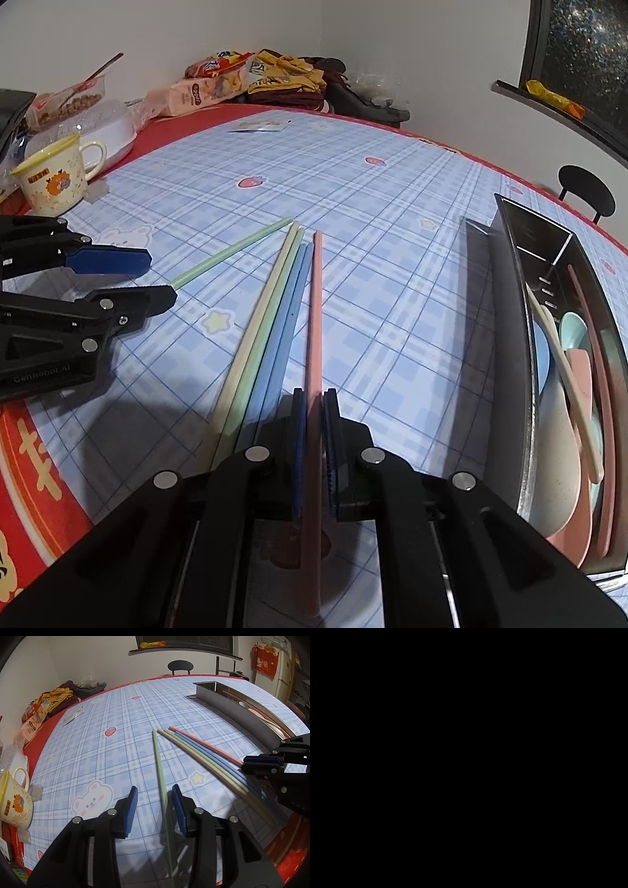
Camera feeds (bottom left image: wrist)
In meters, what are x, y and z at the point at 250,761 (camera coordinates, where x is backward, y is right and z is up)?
(-0.119, 0.126, -0.002)

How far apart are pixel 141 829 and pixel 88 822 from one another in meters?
0.058

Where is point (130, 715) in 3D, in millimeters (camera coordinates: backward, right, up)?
(-245, -53, 98)

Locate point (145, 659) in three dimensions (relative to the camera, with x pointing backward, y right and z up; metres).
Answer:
(-0.857, -0.096, 0.990)

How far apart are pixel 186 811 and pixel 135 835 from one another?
6.3cm

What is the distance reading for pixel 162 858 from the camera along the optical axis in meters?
0.085

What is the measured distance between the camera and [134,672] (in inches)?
36.99

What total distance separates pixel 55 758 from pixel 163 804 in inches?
9.84

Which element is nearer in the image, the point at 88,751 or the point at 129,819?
the point at 129,819

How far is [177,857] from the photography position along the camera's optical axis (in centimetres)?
8.4

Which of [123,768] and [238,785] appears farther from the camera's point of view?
[123,768]

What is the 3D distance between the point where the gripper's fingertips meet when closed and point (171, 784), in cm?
2.1

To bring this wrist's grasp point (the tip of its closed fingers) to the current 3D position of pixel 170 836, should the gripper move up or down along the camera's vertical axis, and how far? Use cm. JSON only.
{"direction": "down", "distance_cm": 3.8}

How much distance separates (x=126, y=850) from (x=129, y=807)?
0.055m

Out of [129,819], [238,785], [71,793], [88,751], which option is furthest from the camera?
[88,751]

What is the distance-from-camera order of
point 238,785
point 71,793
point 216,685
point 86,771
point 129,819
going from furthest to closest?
1. point 216,685
2. point 86,771
3. point 71,793
4. point 238,785
5. point 129,819

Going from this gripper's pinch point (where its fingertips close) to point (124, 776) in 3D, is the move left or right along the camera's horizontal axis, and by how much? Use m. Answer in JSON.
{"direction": "left", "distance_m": 0.038}

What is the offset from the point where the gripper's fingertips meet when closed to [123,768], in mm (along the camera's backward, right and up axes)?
(-27, -43, 24)

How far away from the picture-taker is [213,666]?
3.322 ft

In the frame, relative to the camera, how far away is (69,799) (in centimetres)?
13.3

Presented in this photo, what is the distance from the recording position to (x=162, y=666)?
3.136 feet

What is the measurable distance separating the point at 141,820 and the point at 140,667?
1274 mm

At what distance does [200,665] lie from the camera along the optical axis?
38.97 inches

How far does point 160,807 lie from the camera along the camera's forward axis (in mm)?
120

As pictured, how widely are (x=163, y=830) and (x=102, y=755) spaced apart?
14.3 centimetres

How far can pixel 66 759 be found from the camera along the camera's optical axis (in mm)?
187

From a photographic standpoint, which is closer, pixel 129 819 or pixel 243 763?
pixel 129 819
